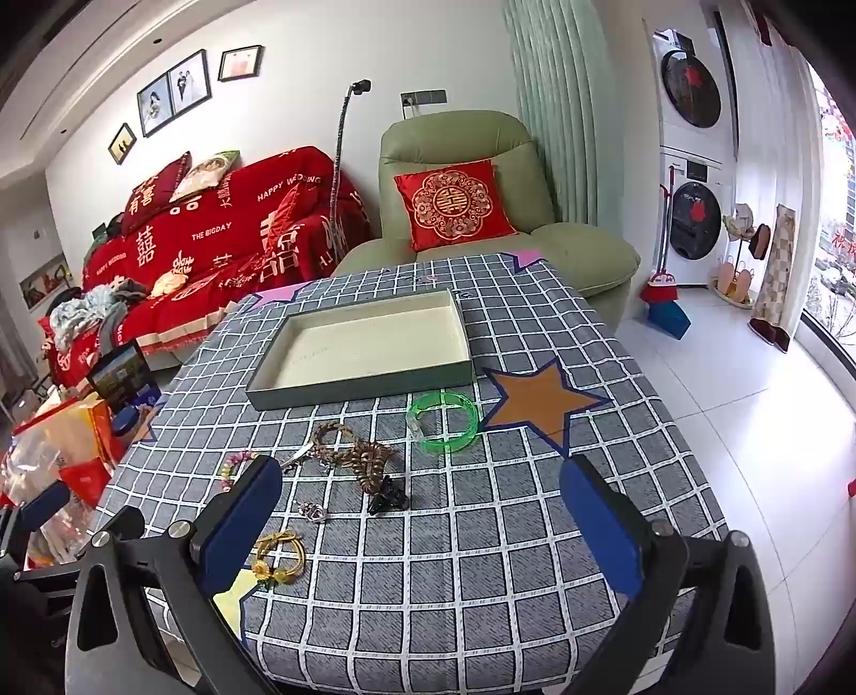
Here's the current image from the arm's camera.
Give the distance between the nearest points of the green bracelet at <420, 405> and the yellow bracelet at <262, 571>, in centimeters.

around 15.1 cm

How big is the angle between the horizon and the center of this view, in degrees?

around 34 degrees

